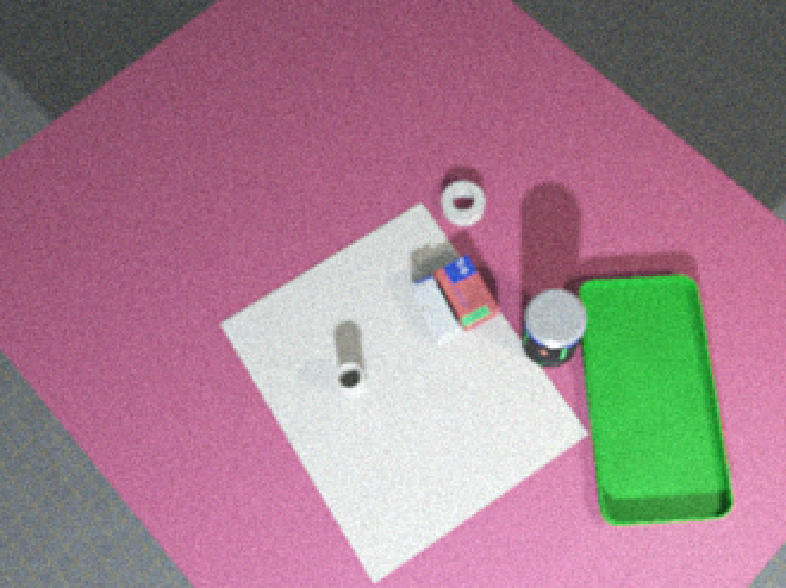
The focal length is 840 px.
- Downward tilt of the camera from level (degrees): 70
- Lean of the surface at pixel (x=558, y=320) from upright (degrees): 90
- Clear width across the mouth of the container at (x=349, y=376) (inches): 1
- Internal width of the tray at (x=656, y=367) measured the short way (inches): 6
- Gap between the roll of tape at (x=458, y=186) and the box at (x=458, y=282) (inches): 2
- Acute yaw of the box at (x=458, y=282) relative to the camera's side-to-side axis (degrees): 63
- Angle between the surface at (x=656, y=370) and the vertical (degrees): 90
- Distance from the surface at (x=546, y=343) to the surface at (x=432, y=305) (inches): 7
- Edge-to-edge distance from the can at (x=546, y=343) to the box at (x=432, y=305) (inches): 3
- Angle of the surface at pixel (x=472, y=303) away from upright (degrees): 89
